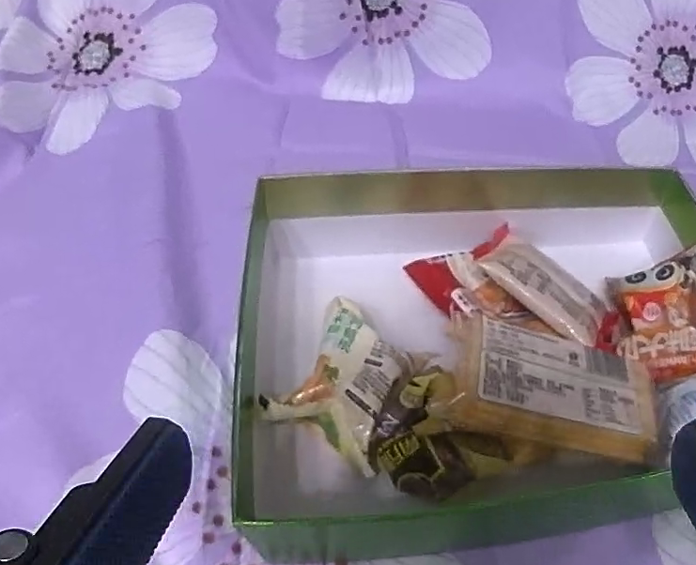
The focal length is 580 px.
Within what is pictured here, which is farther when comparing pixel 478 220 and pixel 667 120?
pixel 667 120

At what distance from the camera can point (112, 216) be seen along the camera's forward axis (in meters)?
0.420

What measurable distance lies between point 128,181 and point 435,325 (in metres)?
0.269

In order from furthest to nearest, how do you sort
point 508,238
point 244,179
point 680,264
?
point 244,179 → point 508,238 → point 680,264

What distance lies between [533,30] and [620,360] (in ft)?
1.162

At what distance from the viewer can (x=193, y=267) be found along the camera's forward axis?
0.393 metres

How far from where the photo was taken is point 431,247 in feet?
1.281

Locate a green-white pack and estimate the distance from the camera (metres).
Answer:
(349, 355), 0.306 metres

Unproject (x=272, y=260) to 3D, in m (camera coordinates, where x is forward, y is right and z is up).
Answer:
(0.396, -0.052, 0.015)

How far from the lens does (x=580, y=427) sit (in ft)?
0.838

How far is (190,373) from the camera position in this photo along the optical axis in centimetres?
33.9

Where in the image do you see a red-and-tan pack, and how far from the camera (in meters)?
(513, 275), 0.320 meters

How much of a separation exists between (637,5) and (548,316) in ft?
1.201

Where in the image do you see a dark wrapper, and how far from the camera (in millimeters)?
[415, 453], 271 millimeters

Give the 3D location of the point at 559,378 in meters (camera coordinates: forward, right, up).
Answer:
(0.270, 0.103, -0.049)

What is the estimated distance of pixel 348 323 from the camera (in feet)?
1.052

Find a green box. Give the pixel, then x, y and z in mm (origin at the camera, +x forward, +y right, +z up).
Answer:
(439, 524), at (234, 37, -105)

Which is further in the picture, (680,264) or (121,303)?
(121,303)

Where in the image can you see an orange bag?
(668,331)

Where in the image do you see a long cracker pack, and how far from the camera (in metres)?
[560, 397], 0.264 metres

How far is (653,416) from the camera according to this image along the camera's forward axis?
0.258 metres

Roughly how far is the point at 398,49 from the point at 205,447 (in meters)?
0.404

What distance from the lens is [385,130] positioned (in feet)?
1.588
